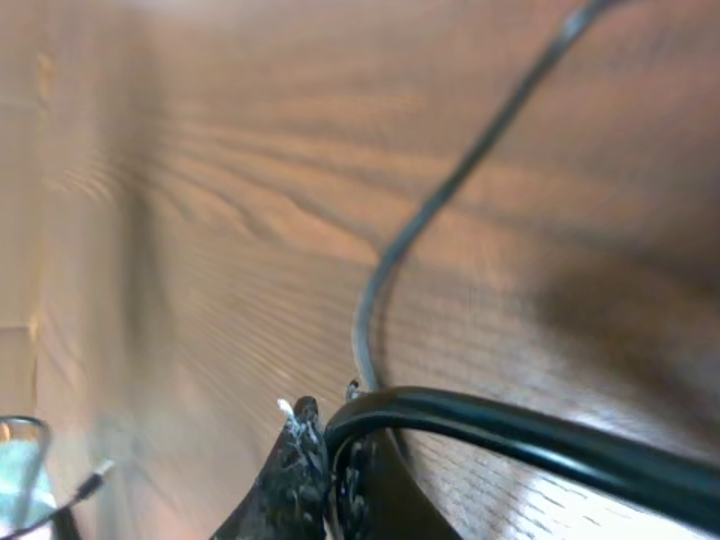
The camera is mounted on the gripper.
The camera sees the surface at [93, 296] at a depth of 46.5 centimetres.
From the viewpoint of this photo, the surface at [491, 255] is 12.7 centimetres away.
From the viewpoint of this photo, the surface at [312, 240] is 18.5 centimetres away.
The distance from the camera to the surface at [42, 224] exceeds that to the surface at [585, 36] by 65.0 centimetres.
